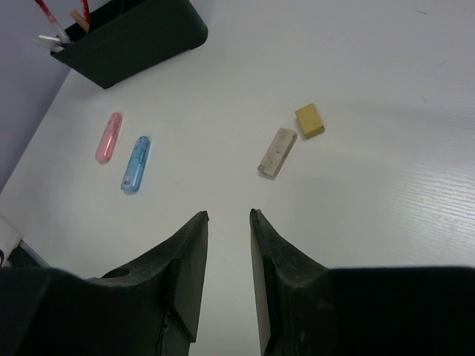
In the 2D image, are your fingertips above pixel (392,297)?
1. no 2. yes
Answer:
2.
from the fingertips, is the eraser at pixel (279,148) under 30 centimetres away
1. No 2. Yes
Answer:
2.
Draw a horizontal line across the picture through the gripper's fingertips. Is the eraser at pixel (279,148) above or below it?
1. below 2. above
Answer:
2.
